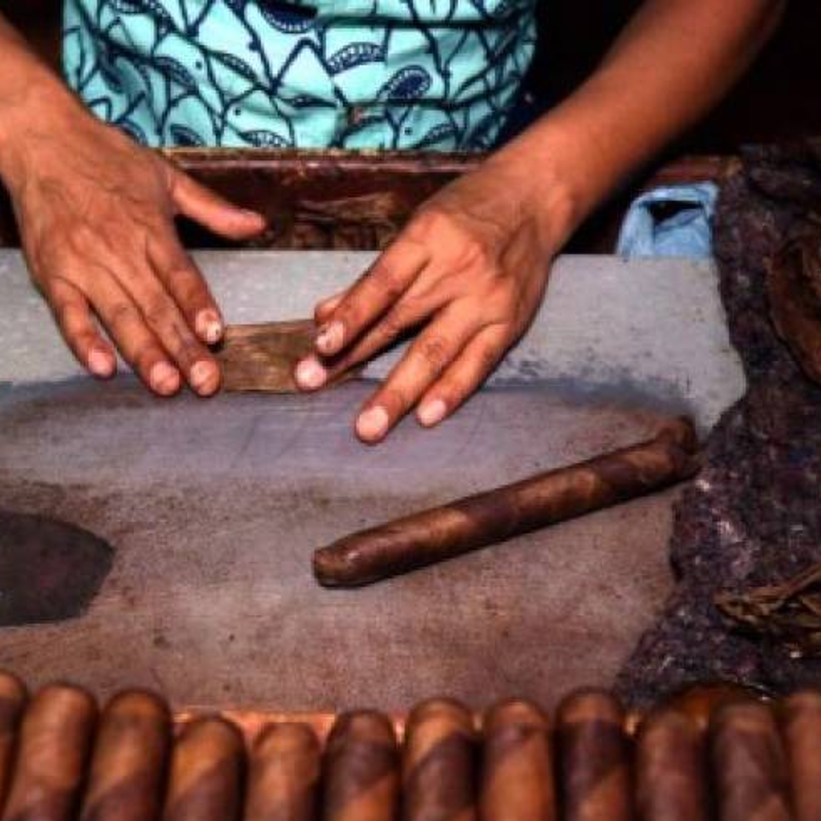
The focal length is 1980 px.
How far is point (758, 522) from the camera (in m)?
0.853
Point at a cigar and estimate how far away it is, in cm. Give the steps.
Position in the image: (507, 510)
Edges: (316, 574), (694, 447)
Apparent span = sqrt((694 - 316)^2 + (574 - 447)^2) = 399 px
Physical span: about 17.0 cm
Distance = focal length * physical span / apparent span = 1980 * 17.0 / 399 = 84.4 cm
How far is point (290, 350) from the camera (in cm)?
91.8
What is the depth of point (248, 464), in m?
0.885
